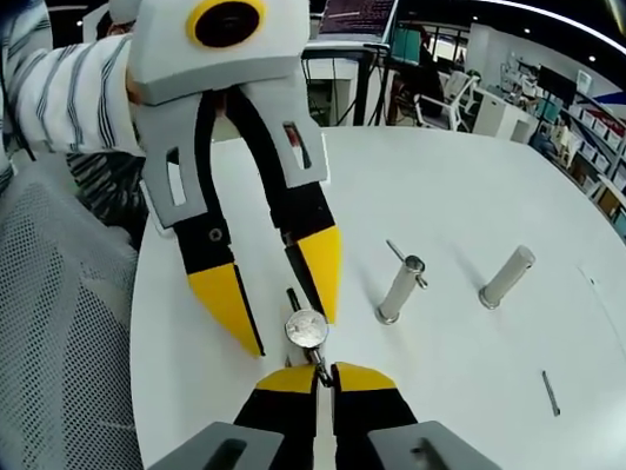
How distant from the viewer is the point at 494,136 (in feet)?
7.621

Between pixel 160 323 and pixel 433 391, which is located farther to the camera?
pixel 160 323

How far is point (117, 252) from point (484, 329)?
35.3cm

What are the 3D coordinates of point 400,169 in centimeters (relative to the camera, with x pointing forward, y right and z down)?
(34.4, 12.9, -9.9)

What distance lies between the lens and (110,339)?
0.480 feet

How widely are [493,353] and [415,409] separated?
0.087 meters

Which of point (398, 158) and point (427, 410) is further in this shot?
point (398, 158)

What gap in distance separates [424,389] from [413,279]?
0.082 metres

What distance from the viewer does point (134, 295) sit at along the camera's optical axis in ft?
0.584

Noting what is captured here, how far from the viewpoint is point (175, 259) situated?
0.688 feet

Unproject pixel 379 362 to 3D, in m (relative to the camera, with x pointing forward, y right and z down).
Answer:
(0.152, 0.046, 0.087)

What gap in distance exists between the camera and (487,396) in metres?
0.124

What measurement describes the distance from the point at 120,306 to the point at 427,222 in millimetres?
331

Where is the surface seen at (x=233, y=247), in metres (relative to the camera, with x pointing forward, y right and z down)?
(0.223, -0.074, 0.011)

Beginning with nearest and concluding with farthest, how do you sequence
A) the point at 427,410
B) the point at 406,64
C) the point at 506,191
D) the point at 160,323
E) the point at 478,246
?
the point at 427,410 → the point at 160,323 → the point at 478,246 → the point at 506,191 → the point at 406,64

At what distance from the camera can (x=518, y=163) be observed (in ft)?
1.538

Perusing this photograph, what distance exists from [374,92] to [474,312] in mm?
1961

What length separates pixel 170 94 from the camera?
0.083 m

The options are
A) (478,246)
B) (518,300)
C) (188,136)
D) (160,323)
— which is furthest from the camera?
(478,246)

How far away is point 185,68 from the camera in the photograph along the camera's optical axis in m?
0.072

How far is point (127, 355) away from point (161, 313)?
6.0 cm

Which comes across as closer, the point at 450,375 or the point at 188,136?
the point at 188,136

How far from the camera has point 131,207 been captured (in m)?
0.484
